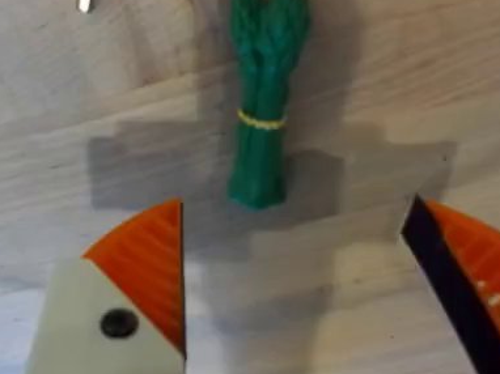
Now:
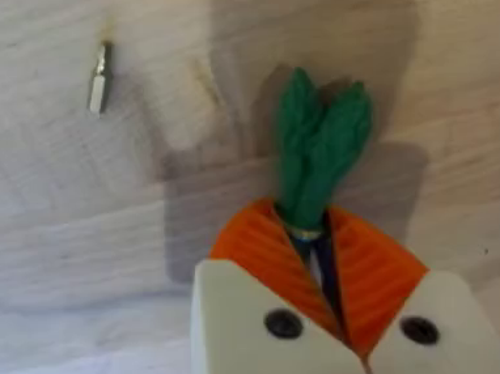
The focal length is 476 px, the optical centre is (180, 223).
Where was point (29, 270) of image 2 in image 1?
[23, 181]
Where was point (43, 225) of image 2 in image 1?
[37, 133]
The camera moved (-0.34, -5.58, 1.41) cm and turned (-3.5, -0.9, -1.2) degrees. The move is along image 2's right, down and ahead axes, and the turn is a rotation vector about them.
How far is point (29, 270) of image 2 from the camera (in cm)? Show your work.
Match in image 1: (23, 181)
Lens distortion: small
Corrected for the turn = (23, 181) rotated by (3.5, 0.9, 1.2) degrees = (31, 149)
Disparity in y = 149 - 270 = -121 px
Pixels from centre = 149 - 223 = -74 px
Depth = (focal length × move down - pixels from centre × move ahead) / disparity = (476 × (-5.58) - (-74) × 1.41) / (-121) = (-2656.08 - (-104.34)) / (-121) = -2551.74 / (-121) = 21.1 cm
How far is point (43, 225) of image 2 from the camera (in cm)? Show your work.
Match in image 1: (37, 133)
Lens distortion: small
Corrected for the turn = (37, 133) rotated by (3.5, 0.9, 1.2) degrees = (45, 100)
Disparity in y = 100 - 225 = -125 px
Pixels from centre = 100 - 223 = -123 px
Depth = (focal length × move down - pixels from centre × move ahead) / disparity = (476 × (-5.58) - (-123) × 1.41) / (-125) = (-2656.08 - (-173.43)) / (-125) = -2482.65 / (-125) = 19.9 cm
